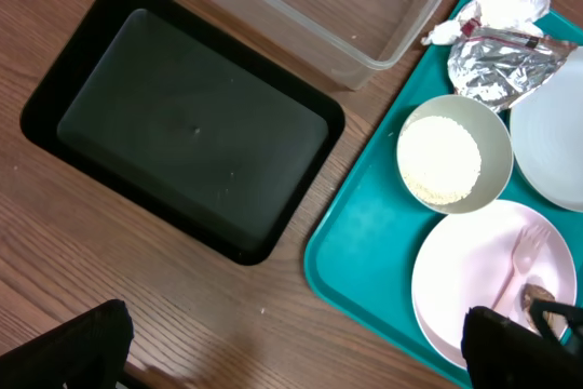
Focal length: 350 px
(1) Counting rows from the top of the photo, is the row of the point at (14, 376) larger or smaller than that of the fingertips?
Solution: Larger
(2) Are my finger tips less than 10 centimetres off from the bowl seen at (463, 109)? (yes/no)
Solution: No
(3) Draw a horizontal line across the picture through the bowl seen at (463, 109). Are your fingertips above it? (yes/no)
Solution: No
